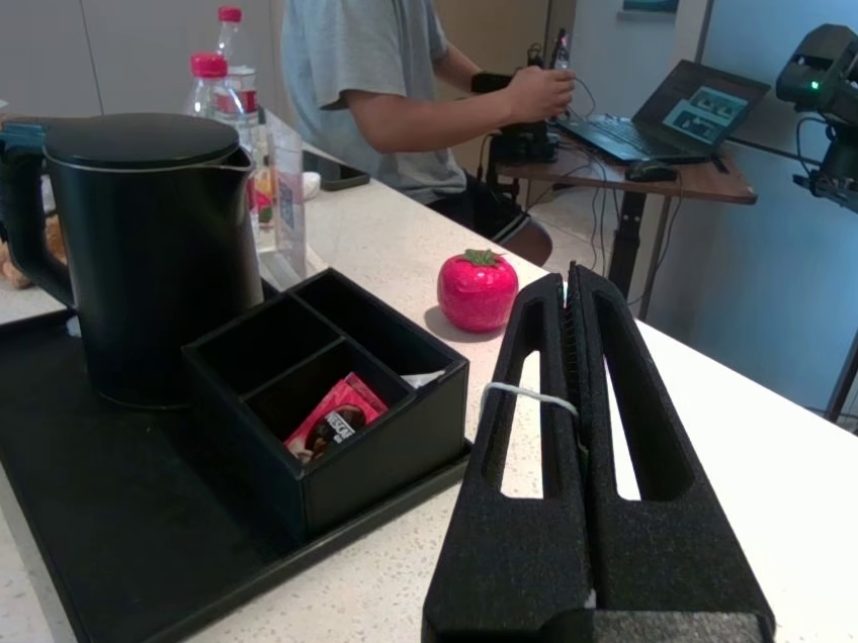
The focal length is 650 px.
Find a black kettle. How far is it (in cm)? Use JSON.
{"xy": [152, 245], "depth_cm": 42.2}
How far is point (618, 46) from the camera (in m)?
3.21
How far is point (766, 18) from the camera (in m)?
1.49
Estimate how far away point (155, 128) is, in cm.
45.4
